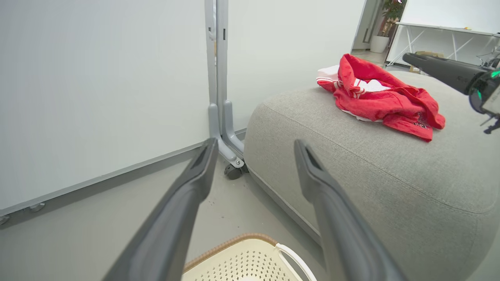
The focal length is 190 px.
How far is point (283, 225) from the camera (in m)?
0.628
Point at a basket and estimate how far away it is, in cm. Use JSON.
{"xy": [247, 258], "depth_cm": 45.6}
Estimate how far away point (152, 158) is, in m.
0.726
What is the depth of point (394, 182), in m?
0.330
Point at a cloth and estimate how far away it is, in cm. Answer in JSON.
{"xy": [374, 96], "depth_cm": 42.4}
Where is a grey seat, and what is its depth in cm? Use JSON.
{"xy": [420, 185], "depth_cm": 31.1}
